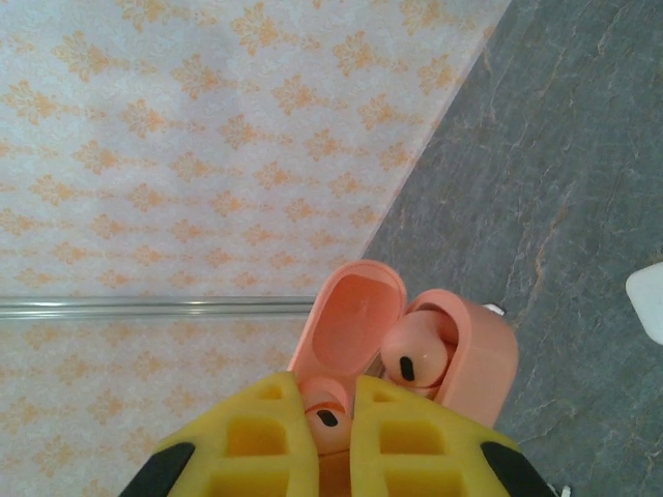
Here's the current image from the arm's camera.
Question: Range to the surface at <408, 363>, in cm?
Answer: 8.6 cm

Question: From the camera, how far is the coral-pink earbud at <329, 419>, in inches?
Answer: 2.9 in

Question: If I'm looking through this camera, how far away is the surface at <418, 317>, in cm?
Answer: 9.3 cm

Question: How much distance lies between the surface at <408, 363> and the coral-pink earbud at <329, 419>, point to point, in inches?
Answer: 0.8 in

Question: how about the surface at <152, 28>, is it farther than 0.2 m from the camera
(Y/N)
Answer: Y

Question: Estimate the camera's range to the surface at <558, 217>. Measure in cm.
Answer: 40.7 cm

